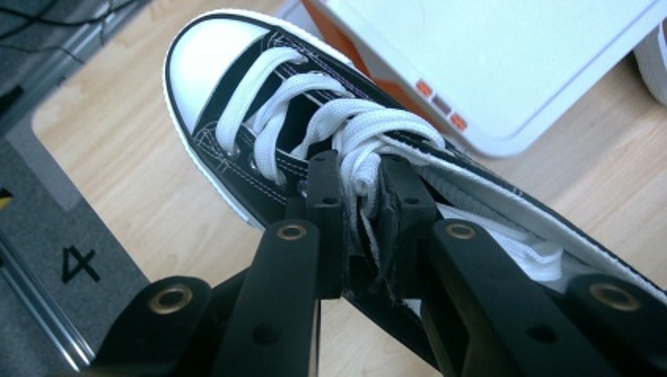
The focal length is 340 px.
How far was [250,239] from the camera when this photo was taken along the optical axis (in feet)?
1.208

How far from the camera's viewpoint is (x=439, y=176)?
0.398 feet

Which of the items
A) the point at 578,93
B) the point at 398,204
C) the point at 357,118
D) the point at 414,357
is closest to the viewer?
the point at 398,204

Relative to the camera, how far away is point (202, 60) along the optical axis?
15.3 cm

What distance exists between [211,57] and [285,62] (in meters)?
0.035

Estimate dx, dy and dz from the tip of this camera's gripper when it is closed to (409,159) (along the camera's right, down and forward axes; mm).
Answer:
(17, -12, 9)

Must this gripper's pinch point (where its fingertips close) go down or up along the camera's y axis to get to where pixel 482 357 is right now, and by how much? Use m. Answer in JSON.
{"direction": "down", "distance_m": 0.026}

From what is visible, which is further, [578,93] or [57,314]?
[57,314]

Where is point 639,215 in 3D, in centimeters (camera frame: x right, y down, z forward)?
(30.2, 2.7, 33.4)

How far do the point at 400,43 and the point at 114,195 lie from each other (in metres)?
0.360

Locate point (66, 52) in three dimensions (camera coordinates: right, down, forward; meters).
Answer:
(-0.903, -0.462, 1.146)

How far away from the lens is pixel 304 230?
0.079 meters

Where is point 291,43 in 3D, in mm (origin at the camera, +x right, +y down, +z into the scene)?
(-18, -63, 148)

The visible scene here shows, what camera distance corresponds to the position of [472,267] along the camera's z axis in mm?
65

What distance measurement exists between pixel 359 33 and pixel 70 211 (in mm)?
1282

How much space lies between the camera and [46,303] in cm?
109.5

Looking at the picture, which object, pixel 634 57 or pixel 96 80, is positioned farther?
pixel 96 80

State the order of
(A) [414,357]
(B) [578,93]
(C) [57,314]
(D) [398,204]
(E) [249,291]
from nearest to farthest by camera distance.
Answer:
(E) [249,291] → (D) [398,204] → (B) [578,93] → (A) [414,357] → (C) [57,314]

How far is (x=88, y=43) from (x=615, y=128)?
1435 millimetres

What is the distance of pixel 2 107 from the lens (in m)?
1.154

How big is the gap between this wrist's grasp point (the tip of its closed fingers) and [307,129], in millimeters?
44

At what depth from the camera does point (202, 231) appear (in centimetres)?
37.4

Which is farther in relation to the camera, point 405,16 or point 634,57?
point 634,57

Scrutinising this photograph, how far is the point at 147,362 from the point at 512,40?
0.708 feet

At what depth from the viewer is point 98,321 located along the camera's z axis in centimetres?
107.5

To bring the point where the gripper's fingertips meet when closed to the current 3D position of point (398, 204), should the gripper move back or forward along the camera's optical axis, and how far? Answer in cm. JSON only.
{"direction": "back", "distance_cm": 2.6}

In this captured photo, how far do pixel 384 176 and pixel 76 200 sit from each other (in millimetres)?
1329
